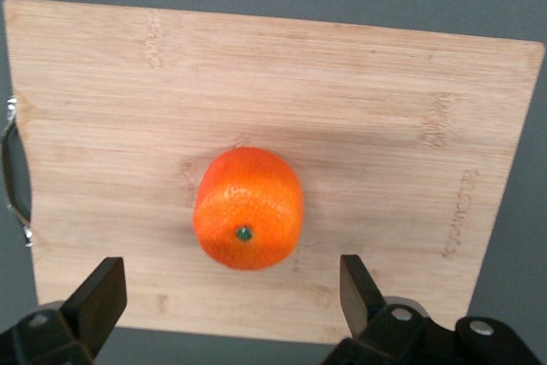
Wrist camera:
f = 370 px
- If the orange at [249, 205] and the board at [395, 124] were each laid flat in a case, which would need the longer case, the orange at [249, 205] or the board at [395, 124]? Format: JSON
- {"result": "the board"}
- When sorting by increasing size, is it an error if the orange at [249, 205] comes later than the board at [395, 124]? Format: JSON
- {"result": "yes"}
